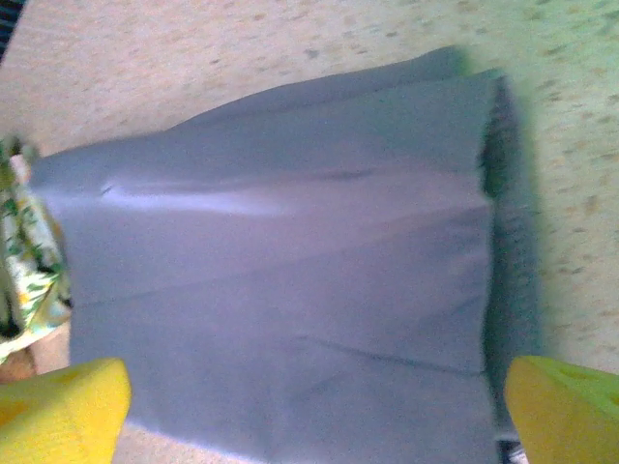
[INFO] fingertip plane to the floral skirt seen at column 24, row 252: 248 mm
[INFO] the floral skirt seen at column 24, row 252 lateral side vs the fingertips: Left
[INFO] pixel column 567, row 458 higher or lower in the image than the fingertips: Lower
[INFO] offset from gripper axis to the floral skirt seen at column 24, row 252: Left 279 mm, then down 102 mm
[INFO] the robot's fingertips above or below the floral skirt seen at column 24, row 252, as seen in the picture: Below
